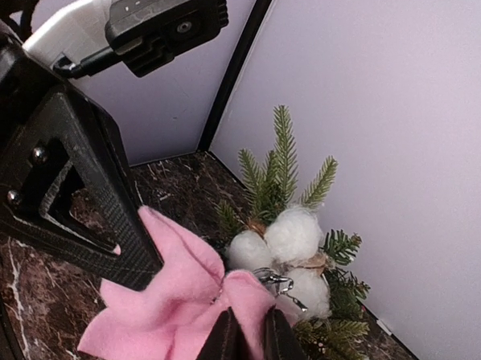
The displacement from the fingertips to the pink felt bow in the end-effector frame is 3.6 centimeters left, 0.1 centimeters down and 0.6 centimeters back.
